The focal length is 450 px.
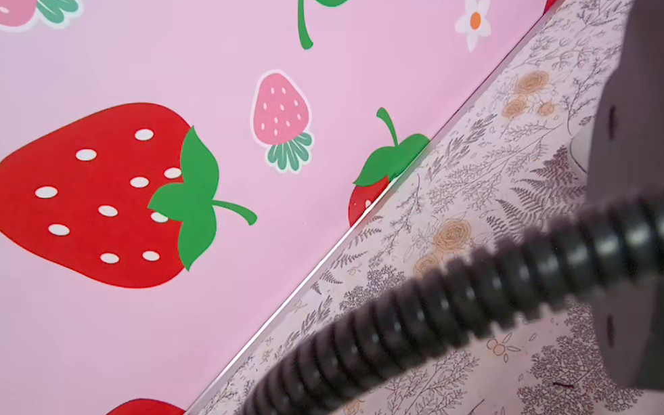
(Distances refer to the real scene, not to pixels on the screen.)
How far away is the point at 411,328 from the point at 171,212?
0.450 meters

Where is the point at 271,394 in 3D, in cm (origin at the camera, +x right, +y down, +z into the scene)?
(-0.9, 2.6, 6.7)

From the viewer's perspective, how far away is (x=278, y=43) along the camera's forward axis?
0.485 meters

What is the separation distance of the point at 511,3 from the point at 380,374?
0.663 m

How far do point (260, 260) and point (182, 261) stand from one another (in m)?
0.085

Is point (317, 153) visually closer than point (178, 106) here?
No

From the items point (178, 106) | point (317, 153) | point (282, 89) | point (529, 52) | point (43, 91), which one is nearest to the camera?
point (43, 91)

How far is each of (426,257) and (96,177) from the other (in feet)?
1.035

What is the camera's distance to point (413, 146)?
59.8 cm

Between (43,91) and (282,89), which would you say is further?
(282,89)

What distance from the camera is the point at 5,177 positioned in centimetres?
40.5

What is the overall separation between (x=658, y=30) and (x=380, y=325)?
0.194ft

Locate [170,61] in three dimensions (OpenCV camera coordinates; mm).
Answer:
(-143, -119, 444)

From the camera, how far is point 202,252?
0.499 m

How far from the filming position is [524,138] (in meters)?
0.485

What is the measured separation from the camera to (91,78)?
41.7cm

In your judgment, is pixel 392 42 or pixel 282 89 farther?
pixel 392 42

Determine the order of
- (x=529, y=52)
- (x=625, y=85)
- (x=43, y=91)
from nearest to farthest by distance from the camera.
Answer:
(x=625, y=85) → (x=43, y=91) → (x=529, y=52)

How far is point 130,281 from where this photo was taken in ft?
1.546

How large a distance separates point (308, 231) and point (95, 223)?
22.0cm

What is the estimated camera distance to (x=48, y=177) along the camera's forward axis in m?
0.419

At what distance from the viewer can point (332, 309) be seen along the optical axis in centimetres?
48.2

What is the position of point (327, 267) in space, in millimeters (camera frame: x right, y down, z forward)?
(-5, 70, 546)
